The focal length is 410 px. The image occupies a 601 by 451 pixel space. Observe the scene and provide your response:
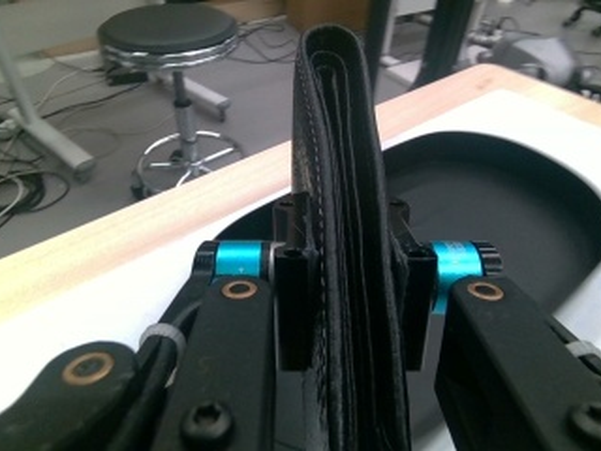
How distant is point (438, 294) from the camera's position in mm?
85

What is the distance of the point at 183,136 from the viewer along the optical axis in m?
1.123

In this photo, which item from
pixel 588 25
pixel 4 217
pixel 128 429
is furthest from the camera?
pixel 588 25

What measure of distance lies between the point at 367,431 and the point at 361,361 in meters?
0.012

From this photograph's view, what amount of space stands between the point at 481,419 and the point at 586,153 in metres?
0.404

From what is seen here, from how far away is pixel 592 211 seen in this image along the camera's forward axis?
278 millimetres

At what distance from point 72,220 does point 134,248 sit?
41.75 inches

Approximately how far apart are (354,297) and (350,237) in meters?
0.013

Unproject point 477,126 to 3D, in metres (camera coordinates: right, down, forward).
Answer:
(0.176, -0.098, 0.401)

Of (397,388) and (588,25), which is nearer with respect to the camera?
(397,388)

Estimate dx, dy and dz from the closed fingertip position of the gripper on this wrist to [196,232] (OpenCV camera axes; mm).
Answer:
(-83, -3, 170)

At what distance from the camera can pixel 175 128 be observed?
1557 millimetres

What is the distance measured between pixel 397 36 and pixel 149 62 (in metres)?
1.984

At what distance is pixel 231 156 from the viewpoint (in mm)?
1367

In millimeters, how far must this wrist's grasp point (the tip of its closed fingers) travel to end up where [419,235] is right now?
184

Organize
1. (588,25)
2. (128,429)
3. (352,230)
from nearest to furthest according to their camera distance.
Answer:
(128,429), (352,230), (588,25)

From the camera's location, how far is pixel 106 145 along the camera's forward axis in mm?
1461

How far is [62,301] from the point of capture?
0.770 ft

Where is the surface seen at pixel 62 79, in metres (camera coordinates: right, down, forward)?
(-1.062, -0.651, 1.815)

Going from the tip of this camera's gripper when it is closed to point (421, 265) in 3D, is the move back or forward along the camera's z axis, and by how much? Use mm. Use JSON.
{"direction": "back", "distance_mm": 30}

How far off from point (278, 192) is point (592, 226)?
9.01 inches

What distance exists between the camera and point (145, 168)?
1.301 meters

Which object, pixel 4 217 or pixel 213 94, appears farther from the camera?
pixel 213 94

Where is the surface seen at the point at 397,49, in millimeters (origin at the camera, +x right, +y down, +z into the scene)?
(549, -996, 2303)

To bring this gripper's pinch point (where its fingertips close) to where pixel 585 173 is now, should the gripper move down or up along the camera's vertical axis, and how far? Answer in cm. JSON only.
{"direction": "up", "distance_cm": 5.2}

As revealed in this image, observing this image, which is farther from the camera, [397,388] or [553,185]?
[553,185]

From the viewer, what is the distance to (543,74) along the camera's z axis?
1.583 meters
